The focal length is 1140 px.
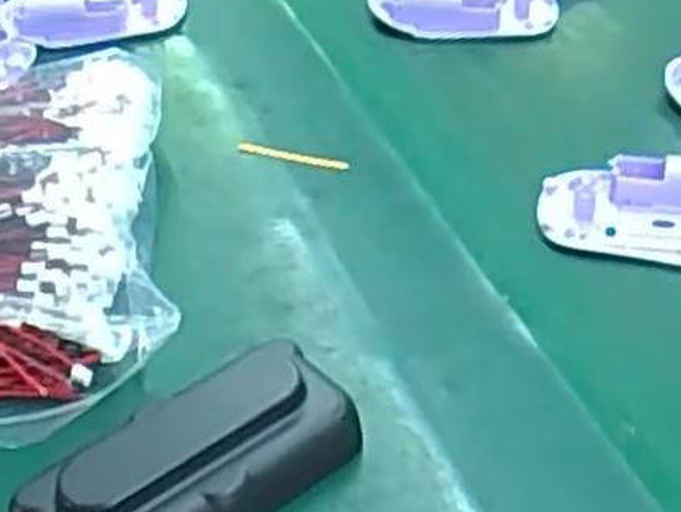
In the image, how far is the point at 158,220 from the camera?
1.538 feet

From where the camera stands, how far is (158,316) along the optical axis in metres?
0.385

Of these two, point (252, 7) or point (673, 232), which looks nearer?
point (673, 232)

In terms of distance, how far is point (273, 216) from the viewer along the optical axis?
468 mm

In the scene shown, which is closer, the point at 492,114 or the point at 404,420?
the point at 404,420

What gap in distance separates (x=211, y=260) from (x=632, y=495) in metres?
0.187

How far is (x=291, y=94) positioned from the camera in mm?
538

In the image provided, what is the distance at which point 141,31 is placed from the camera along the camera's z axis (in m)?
0.592

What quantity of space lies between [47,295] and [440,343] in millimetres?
140

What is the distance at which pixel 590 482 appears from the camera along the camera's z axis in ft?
1.141

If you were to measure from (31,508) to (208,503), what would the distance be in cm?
5.3

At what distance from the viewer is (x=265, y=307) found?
0.421m

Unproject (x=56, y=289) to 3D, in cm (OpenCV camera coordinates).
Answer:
(-10.1, 1.2, 40.2)

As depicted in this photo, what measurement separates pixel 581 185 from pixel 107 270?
0.193m

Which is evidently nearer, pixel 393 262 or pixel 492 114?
pixel 393 262

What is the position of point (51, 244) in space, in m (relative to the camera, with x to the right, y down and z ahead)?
(-0.105, -0.004, 0.412)

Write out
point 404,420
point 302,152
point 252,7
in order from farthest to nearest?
1. point 252,7
2. point 302,152
3. point 404,420

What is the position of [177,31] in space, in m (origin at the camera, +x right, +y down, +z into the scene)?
(-0.083, -0.114, 0.590)

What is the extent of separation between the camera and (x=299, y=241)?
0.454m

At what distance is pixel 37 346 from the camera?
39.5cm

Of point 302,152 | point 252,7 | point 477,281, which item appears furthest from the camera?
point 252,7

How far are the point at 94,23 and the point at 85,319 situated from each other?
0.234 m

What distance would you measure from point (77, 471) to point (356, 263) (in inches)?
5.82
